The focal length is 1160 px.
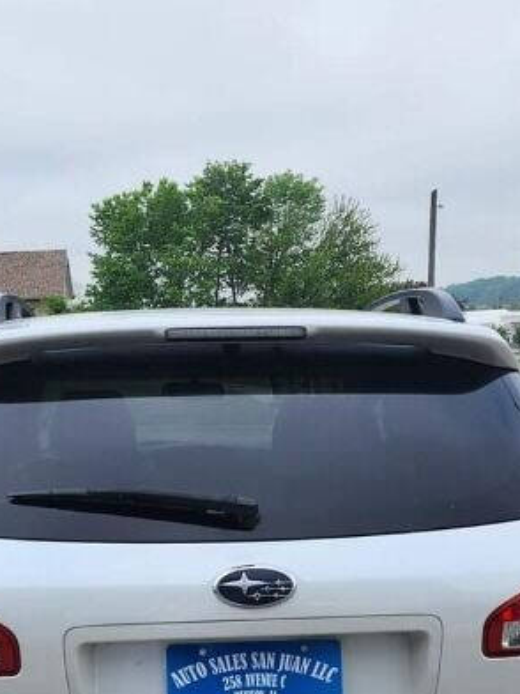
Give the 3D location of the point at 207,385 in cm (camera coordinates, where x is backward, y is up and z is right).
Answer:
(-246, -8, -11)

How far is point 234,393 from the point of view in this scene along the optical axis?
8.01ft

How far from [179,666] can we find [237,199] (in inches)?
2700

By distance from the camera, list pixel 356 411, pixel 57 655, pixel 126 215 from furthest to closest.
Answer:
pixel 126 215 → pixel 356 411 → pixel 57 655

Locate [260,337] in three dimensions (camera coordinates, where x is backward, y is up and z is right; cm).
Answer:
(-249, 2, 0)

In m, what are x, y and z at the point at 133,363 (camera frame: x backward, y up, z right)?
(-2.48, -0.04, -0.27)

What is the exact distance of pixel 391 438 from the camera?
7.78 feet

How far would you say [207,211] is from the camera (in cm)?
6903

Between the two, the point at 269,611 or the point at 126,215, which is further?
the point at 126,215

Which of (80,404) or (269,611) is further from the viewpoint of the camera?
(80,404)

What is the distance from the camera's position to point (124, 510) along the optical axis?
2.19m

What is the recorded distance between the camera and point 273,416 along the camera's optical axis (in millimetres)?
2395

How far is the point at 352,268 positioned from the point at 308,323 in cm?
6937

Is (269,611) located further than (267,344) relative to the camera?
No

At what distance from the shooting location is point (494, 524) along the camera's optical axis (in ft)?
7.40

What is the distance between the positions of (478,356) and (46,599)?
1115 millimetres

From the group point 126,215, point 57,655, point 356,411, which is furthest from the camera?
point 126,215

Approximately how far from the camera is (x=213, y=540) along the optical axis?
214cm

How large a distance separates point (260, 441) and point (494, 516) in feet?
1.61

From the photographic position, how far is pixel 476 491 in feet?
7.59

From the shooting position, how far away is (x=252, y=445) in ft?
7.62

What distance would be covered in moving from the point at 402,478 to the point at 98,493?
60 cm

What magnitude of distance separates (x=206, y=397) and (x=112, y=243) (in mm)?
66631
